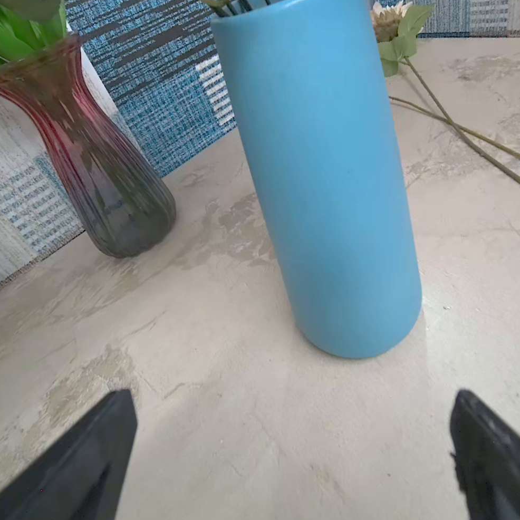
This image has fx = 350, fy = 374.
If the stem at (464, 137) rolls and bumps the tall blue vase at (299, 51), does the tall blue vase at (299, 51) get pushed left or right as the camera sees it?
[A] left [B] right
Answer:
A
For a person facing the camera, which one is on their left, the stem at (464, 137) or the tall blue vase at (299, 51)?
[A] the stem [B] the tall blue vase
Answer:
A
